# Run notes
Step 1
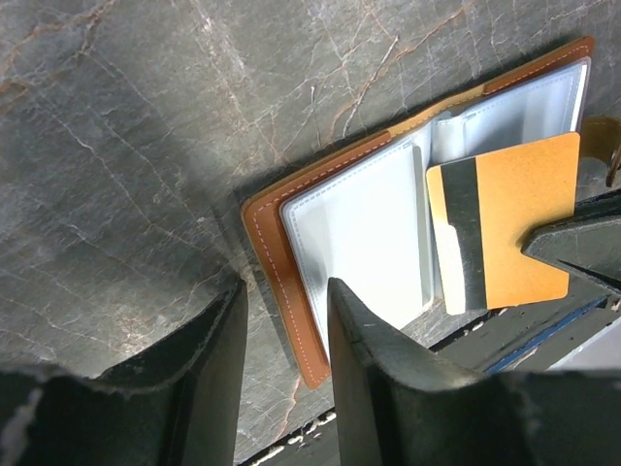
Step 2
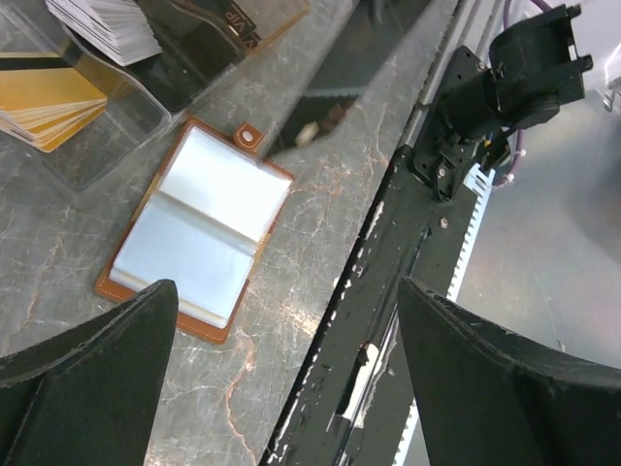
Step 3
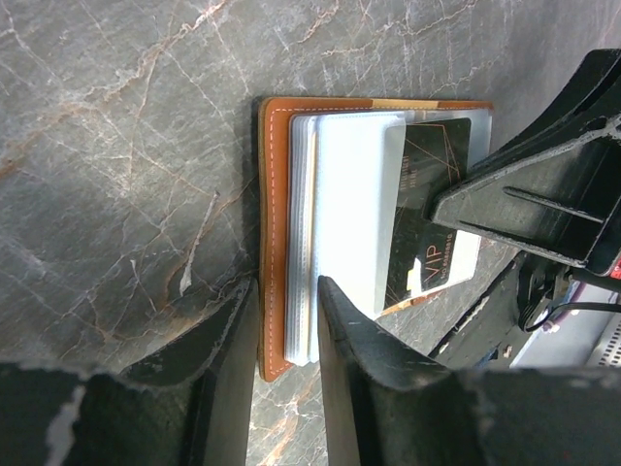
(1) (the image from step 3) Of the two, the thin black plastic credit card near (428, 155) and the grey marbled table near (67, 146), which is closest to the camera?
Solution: The grey marbled table
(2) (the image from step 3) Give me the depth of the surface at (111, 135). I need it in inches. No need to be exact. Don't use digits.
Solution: Four inches
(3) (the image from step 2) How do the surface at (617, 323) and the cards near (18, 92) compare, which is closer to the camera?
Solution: The cards near (18, 92)
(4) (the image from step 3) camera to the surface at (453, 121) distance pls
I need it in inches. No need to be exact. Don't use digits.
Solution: Eight inches
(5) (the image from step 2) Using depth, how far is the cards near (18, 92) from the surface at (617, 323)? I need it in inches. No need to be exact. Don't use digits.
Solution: Twenty-eight inches
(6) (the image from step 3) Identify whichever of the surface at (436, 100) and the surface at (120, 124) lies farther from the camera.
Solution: The surface at (436, 100)
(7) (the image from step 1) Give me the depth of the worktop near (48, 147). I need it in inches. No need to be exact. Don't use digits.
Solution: Four inches
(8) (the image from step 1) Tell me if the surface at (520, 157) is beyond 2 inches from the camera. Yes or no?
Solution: Yes
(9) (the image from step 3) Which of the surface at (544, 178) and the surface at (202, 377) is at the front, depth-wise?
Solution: The surface at (202, 377)
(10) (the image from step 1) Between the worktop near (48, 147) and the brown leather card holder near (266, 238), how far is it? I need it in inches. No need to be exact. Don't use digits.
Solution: Three inches
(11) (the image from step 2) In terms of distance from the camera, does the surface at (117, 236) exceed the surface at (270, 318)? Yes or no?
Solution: No
